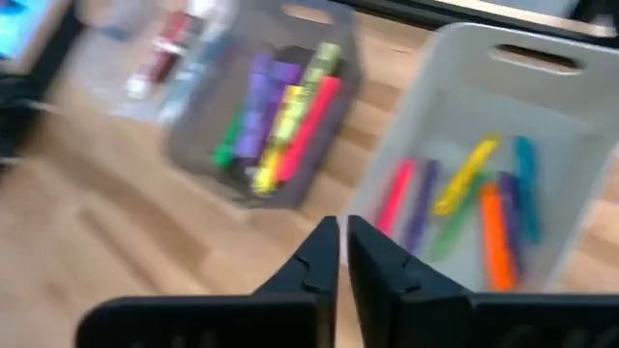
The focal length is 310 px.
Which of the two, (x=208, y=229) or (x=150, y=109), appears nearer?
(x=208, y=229)

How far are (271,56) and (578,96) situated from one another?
0.287 m

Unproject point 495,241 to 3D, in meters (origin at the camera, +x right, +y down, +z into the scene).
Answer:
(0.147, 0.054, 0.254)

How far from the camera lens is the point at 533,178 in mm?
254

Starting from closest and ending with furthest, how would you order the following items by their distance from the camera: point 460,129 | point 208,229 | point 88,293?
point 460,129, point 208,229, point 88,293

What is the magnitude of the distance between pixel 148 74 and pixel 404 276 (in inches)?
19.30

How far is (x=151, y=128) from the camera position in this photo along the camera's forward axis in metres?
0.427

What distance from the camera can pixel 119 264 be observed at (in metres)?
0.394

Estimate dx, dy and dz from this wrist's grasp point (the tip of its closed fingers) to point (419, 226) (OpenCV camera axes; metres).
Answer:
(0.082, 0.028, 0.170)

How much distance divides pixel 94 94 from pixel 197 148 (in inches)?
9.77

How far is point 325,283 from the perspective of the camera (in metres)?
0.061

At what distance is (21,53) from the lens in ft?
1.774

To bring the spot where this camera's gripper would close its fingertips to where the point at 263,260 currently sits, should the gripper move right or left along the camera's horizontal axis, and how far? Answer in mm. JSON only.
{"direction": "left", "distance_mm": 65}

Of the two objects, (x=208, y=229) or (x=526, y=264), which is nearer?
(x=526, y=264)

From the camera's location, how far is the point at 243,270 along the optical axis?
1.095ft

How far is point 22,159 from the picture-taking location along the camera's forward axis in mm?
517

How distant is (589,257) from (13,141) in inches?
30.60

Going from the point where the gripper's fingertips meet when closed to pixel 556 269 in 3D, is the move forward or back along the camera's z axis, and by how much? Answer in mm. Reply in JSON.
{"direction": "forward", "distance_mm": 86}

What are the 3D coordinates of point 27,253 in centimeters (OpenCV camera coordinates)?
(-42.8, 11.7, 46.0)

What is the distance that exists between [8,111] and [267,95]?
473 mm

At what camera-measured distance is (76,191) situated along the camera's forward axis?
0.452 metres

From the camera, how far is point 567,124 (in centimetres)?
25.4

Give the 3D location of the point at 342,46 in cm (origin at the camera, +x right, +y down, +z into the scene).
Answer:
(2.7, -13.0, 31.6)

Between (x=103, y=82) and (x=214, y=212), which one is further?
(x=103, y=82)

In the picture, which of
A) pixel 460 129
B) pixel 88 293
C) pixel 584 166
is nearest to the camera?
pixel 584 166

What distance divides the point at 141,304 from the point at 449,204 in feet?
0.897

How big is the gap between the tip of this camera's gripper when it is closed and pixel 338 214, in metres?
0.203
